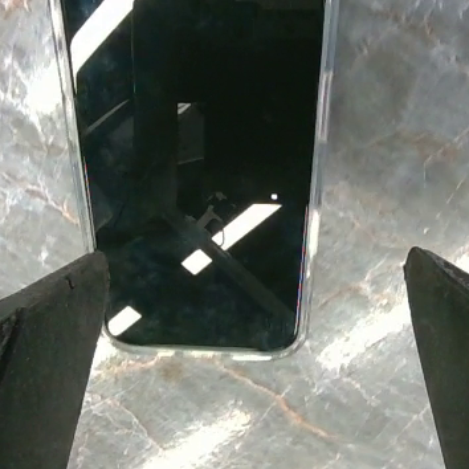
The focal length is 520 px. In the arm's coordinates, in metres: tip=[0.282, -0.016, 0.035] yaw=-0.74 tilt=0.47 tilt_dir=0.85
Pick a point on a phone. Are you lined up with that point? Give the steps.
Phone: pixel (195, 106)
Spot straight below the gripper: (257, 225)
Offset right in the picture ~ -0.019 m
Offset up in the picture ~ 0.040 m
Picture right, in the arm's axes = (cos(yaw), sin(yaw)) = (cos(-0.74), sin(-0.74)) = (0.738, -0.674)
Picture up, in the arm's axes = (-sin(yaw), cos(yaw)) = (0.674, 0.738)
Move = offset right * picture right + offset up * picture up = -0.019 * (0.738, -0.674) + 0.040 * (0.674, 0.738) = (0.013, 0.042) m
New position = tip + move = (0.282, -0.016) + (0.013, 0.042) = (0.295, 0.026) m
Distance to move = sqrt(0.013**2 + 0.042**2) = 0.044 m
Lined up (within 0.02 m)? 0.044 >= 0.02, so no
